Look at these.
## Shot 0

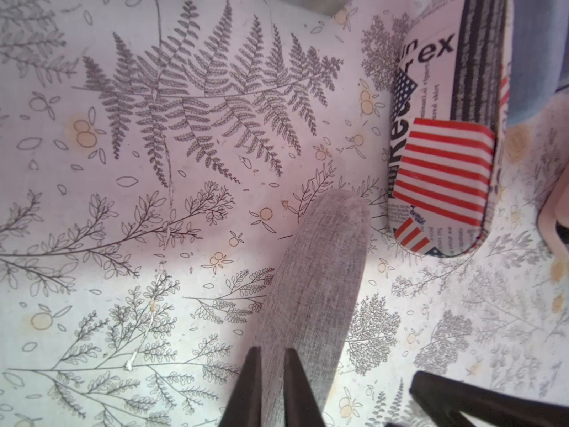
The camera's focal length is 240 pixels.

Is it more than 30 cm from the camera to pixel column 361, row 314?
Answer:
No
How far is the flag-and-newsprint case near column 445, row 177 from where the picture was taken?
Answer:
About 15.2 cm
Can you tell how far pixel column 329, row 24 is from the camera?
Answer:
About 17.0 cm
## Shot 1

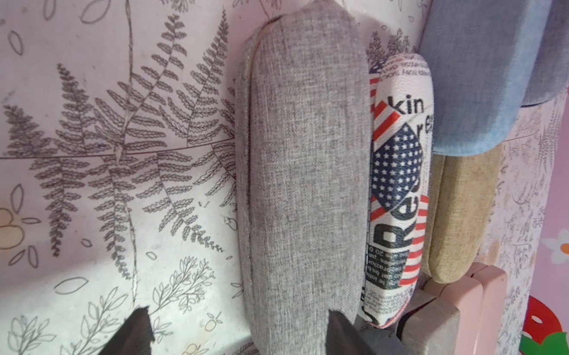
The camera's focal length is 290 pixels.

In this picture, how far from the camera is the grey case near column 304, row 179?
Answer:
About 12.5 cm
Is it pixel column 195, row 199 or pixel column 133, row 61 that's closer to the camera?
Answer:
Pixel column 133, row 61
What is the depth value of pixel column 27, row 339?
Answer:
About 9.4 cm
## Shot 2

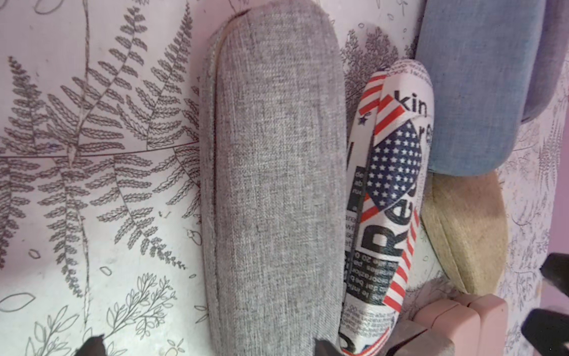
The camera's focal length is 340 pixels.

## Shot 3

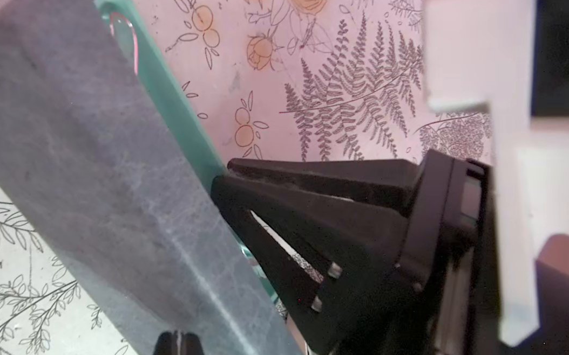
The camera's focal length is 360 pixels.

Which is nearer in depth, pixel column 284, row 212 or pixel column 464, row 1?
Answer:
Pixel column 464, row 1
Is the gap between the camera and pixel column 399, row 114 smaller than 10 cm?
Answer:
No
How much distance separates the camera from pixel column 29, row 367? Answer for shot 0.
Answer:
About 12.2 cm
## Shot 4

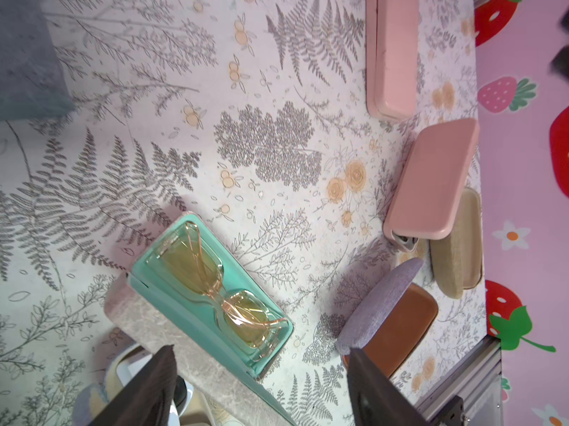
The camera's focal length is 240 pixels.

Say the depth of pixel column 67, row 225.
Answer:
About 16.2 cm
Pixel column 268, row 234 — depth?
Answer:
About 25.4 cm
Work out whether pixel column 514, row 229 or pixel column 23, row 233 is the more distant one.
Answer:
Pixel column 514, row 229
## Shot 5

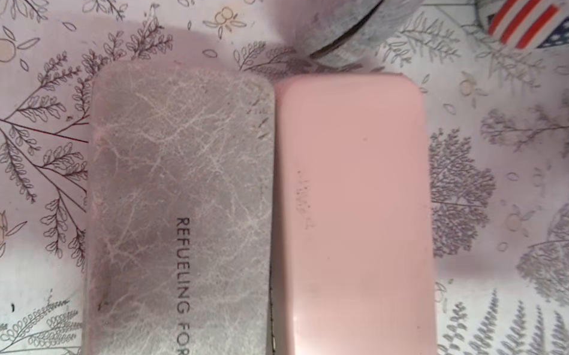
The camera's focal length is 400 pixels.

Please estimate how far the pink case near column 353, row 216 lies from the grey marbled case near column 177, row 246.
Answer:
About 7.1 cm
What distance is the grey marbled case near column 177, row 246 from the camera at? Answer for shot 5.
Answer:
About 13.8 cm
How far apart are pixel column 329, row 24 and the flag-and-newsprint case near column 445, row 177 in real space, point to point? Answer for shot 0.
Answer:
About 12.4 cm
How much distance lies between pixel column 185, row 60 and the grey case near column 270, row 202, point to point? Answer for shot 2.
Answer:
About 6.4 cm
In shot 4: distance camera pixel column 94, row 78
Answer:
About 17.1 cm
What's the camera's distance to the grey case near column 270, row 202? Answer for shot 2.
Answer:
About 13.3 cm
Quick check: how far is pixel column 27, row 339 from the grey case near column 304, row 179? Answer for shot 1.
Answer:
About 11.5 cm
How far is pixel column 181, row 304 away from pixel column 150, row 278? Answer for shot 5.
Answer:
About 1.4 cm
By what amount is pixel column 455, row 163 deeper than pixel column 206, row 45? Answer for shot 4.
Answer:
About 10.0 cm
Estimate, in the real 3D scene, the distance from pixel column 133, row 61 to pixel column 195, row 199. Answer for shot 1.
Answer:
About 5.9 cm
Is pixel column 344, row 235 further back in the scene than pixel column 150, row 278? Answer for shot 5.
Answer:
Yes
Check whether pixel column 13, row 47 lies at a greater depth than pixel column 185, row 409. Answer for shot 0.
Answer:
No
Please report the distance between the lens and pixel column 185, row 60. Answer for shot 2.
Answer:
About 13.1 cm
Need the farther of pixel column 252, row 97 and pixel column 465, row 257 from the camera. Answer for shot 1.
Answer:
Pixel column 465, row 257
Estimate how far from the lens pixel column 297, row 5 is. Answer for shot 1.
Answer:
About 14.4 cm
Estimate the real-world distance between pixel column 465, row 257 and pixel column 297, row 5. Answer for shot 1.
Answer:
About 23.0 cm
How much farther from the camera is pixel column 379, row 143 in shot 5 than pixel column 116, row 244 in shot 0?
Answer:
4.3 cm
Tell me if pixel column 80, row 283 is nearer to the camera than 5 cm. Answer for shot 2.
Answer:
No
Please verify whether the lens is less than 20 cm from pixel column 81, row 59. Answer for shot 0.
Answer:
Yes
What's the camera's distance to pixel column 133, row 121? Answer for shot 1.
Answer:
About 10.3 cm
